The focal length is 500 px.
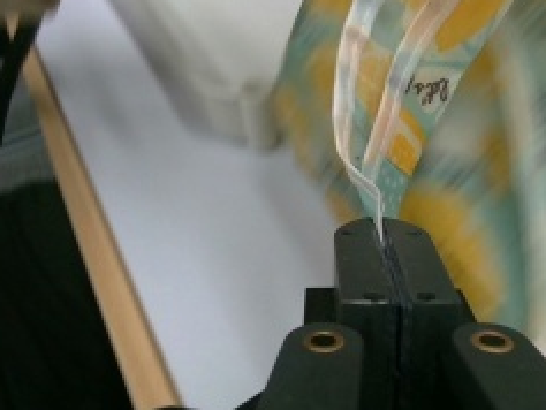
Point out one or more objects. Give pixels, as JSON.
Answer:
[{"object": "pale ribbon strap", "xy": [388, 100]}]

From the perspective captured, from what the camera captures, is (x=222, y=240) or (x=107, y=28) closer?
(x=222, y=240)

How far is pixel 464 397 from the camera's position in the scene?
0.06 meters

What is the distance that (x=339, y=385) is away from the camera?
0.06 metres

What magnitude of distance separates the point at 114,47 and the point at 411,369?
0.34 meters

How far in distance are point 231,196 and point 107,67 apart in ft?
0.50

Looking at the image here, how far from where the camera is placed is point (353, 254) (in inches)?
3.78

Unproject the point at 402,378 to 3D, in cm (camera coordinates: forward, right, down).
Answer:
(7.7, 2.1, 2.8)

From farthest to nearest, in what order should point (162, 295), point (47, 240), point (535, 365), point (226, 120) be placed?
point (47, 240) > point (226, 120) > point (162, 295) > point (535, 365)

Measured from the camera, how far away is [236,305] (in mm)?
213

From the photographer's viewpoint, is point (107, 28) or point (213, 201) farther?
point (107, 28)

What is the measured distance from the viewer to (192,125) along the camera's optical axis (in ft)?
0.97

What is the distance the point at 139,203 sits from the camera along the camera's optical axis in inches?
10.25

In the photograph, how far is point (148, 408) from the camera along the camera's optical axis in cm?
19.4

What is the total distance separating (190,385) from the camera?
19.2cm

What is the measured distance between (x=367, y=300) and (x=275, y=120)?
0.629 ft

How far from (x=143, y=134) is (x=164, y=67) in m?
0.07

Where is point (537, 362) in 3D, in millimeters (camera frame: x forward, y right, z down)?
(61, 34, 21)
